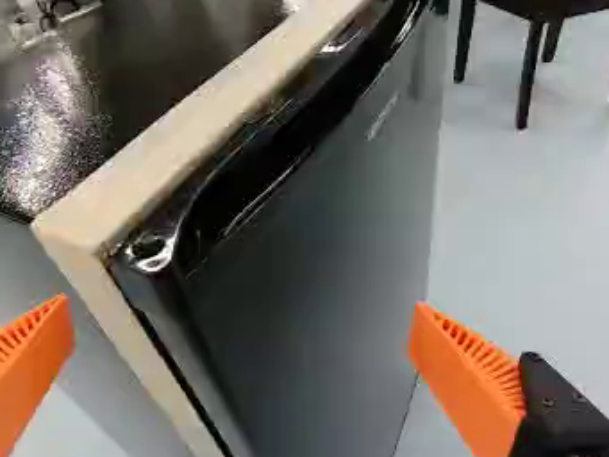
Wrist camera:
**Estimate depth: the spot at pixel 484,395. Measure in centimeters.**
Somewhere near 13.8 centimeters.

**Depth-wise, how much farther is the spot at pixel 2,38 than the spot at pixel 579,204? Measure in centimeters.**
Looks like 122.5 centimeters.

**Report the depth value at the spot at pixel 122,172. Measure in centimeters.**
About 20.9 centimeters.

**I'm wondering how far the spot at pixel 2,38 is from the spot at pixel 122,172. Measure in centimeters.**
The distance is about 323.9 centimeters.

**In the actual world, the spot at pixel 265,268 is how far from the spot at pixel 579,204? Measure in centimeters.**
Best guess: 133.2 centimeters.

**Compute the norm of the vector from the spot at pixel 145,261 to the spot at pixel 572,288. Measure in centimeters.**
I get 117.0 centimeters.

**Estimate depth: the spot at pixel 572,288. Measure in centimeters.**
Approximately 110.3 centimeters.

